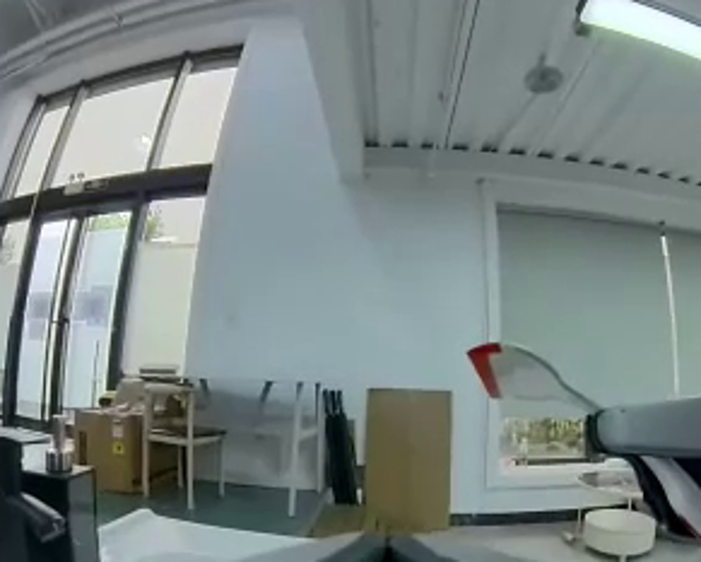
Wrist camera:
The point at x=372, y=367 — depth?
2.48 m

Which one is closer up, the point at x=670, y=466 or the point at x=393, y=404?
The point at x=670, y=466

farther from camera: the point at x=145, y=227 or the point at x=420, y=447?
The point at x=145, y=227

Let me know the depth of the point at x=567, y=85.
1.97 m

